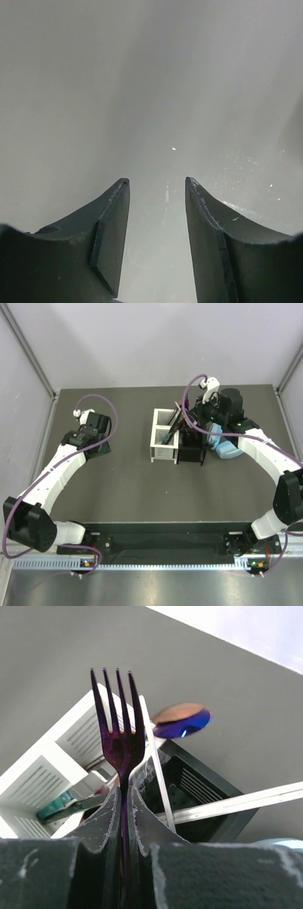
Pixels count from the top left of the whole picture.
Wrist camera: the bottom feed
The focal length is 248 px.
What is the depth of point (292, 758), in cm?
35.8
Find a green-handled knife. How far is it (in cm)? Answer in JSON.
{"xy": [58, 809], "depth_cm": 28.4}
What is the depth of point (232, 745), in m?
0.376
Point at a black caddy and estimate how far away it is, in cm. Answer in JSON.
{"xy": [213, 795], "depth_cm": 25.3}
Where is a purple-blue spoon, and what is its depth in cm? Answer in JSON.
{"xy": [182, 719], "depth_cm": 20.8}
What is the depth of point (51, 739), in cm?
27.0
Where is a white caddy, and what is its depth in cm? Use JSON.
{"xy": [38, 788], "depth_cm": 29.1}
